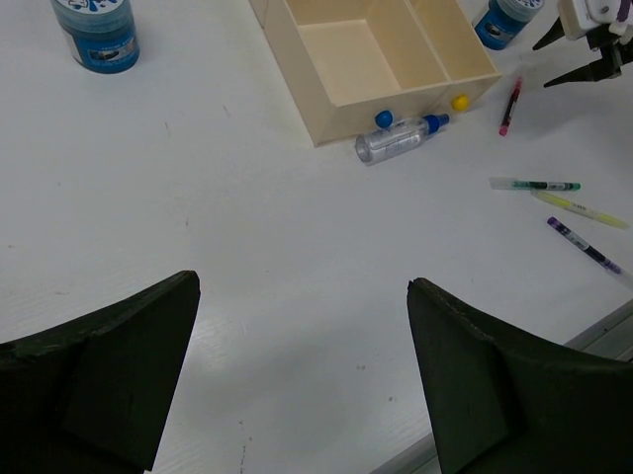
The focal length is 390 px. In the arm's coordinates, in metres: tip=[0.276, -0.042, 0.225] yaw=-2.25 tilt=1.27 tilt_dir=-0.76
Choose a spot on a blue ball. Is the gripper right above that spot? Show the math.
Blue ball: pixel (384, 118)
Spot straight below the gripper: (246, 344)
Offset right in the image ~ 0.123 m
Offset up in the image ~ 0.236 m
Image right, in the arm's axes = (cos(yaw), sin(yaw)) = (cos(-2.25), sin(-2.25)) = (-0.628, -0.778)
Image up, in the arm's axes = (-sin(yaw), cos(yaw)) = (0.778, -0.628)
Move = offset right * image right + offset up * image up = 0.123 * (-0.628, -0.778) + 0.236 * (0.778, -0.628) = (0.106, -0.244) m
Goal = tip + move = (0.276, -0.042) + (0.106, -0.244) = (0.382, -0.286) m
Distance to move = sqrt(0.106**2 + (-0.244)**2) = 0.266 m
Lined up (within 0.02 m)? 0.266 >= 0.02, so no
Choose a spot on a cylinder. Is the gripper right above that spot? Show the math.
Cylinder: pixel (96, 29)
Spot straight below the gripper: (246, 344)
Offset right in the image ~ -0.159 m
Offset up in the image ~ 0.257 m
Image right, in the arm's axes = (cos(yaw), sin(yaw)) = (cos(-2.25), sin(-2.25)) = (-0.628, -0.778)
Image up, in the arm's axes = (-sin(yaw), cos(yaw)) = (0.778, -0.628)
Move = offset right * image right + offset up * image up = -0.159 * (-0.628, -0.778) + 0.257 * (0.778, -0.628) = (0.300, -0.038) m
Goal = tip + move = (0.276, -0.042) + (0.300, -0.038) = (0.576, -0.080) m
Distance to move = sqrt(0.300**2 + (-0.038)**2) = 0.302 m
Lined up (within 0.02 m)? 0.302 >= 0.02, so no
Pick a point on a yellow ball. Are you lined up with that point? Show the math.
Yellow ball: pixel (460, 102)
Spot straight below the gripper: (246, 344)
Offset right in the image ~ 0.224 m
Offset up in the image ~ 0.283 m
Image right, in the arm's axes = (cos(yaw), sin(yaw)) = (cos(-2.25), sin(-2.25)) = (-0.628, -0.778)
Image up, in the arm's axes = (-sin(yaw), cos(yaw)) = (0.778, -0.628)
Move = offset right * image right + offset up * image up = 0.224 * (-0.628, -0.778) + 0.283 * (0.778, -0.628) = (0.080, -0.352) m
Goal = tip + move = (0.276, -0.042) + (0.080, -0.352) = (0.356, -0.394) m
Distance to move = sqrt(0.080**2 + (-0.352)**2) = 0.361 m
Lined up (within 0.02 m)? 0.361 >= 0.02, so no
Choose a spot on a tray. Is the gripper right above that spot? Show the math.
Tray: pixel (287, 59)
Spot straight below the gripper: (246, 344)
Offset right in the image ~ 0.017 m
Offset up in the image ~ 0.300 m
Image right, in the arm's axes = (cos(yaw), sin(yaw)) = (cos(-2.25), sin(-2.25)) = (-0.628, -0.778)
Image up, in the arm's axes = (-sin(yaw), cos(yaw)) = (0.778, -0.628)
Move = offset right * image right + offset up * image up = 0.017 * (-0.628, -0.778) + 0.300 * (0.778, -0.628) = (0.223, -0.202) m
Goal = tip + move = (0.276, -0.042) + (0.223, -0.202) = (0.499, -0.244) m
Distance to move = sqrt(0.223**2 + (-0.202)**2) = 0.301 m
Lined up (within 0.02 m)? 0.301 >= 0.02, so no
